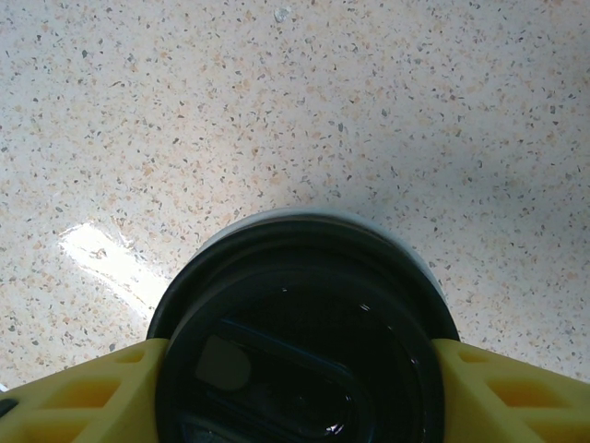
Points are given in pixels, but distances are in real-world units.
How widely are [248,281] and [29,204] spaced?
0.668ft

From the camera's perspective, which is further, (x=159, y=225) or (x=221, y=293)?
(x=159, y=225)

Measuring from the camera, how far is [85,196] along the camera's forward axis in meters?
0.214

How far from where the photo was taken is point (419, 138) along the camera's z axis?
0.688 ft

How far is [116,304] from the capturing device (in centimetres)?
21.8

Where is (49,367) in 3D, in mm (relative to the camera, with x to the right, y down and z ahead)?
(-153, 88, 221)

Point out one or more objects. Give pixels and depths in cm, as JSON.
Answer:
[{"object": "lid", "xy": [295, 314], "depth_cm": 8.3}]

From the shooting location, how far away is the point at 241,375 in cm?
8.5

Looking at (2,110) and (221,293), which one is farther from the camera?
(2,110)

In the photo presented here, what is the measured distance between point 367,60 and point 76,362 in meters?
0.252

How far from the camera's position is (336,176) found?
0.695 feet

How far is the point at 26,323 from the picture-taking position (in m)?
0.220

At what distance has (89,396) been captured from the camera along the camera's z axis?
7.1 centimetres

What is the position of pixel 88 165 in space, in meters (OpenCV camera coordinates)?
(-0.124, -0.035, 0.213)

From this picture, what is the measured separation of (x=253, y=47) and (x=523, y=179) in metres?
0.176

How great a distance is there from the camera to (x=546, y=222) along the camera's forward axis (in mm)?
212

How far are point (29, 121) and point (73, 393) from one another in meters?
0.204

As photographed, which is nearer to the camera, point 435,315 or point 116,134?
point 435,315
